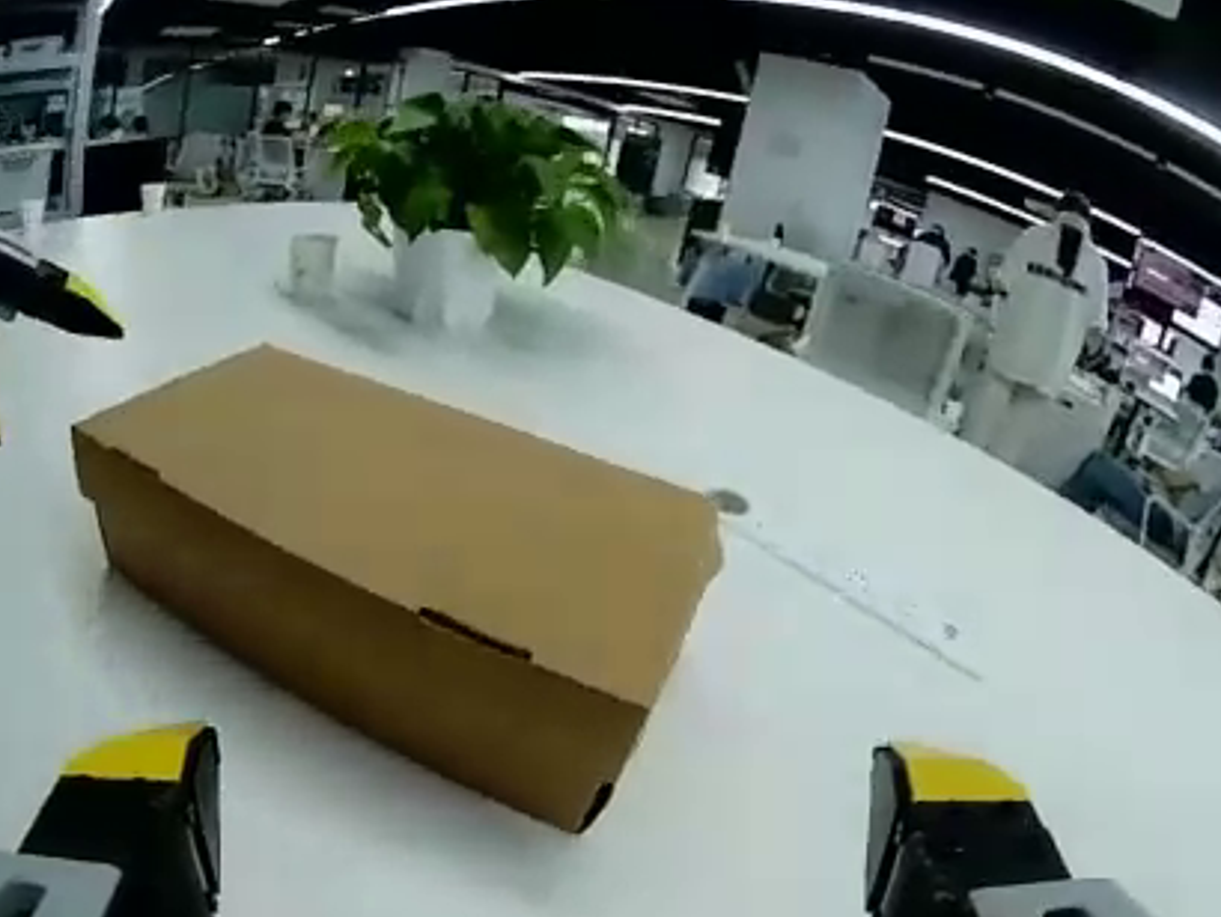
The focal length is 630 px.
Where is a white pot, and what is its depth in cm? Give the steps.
Location: (442, 269)
Opposite edges: (397, 279), (498, 279)
Size in the image = 498 − 397 = 101 px
Physical size ≈ 12.8 cm
Depth = focal length × physical size ÷ size in the image = 630 × 12.8 ÷ 101 = 79.8 cm
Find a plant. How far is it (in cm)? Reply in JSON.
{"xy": [483, 165], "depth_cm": 65.3}
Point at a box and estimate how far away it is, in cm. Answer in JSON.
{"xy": [469, 588], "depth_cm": 21.6}
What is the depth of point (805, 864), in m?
0.21
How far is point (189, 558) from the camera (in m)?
0.25
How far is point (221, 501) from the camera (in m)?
0.23
